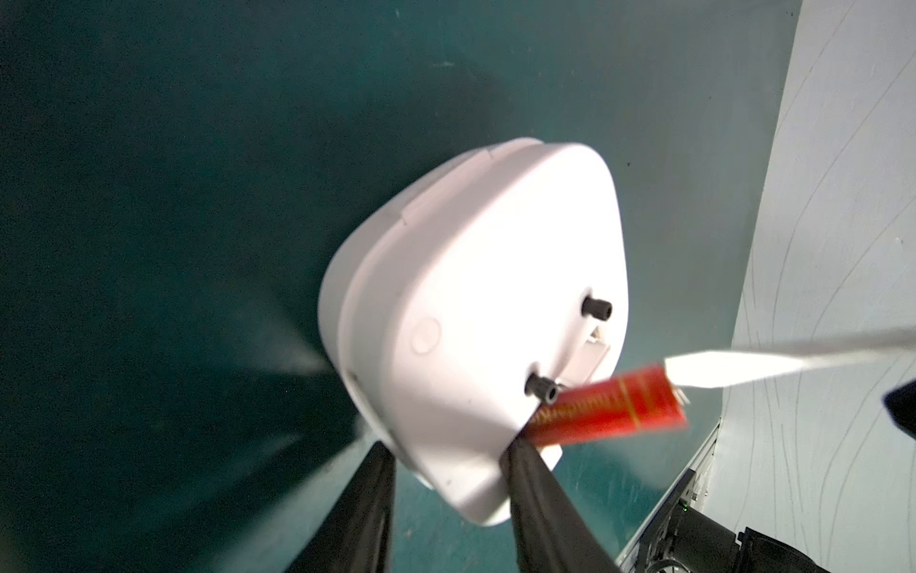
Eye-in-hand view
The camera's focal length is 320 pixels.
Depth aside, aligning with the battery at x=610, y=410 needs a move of 4.3 centimeters right and 1.7 centimeters up.
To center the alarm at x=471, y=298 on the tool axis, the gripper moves 0.4 centimeters right and 5.1 centimeters up.
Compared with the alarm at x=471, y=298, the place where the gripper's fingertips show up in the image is lower.
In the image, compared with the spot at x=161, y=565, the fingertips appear higher.
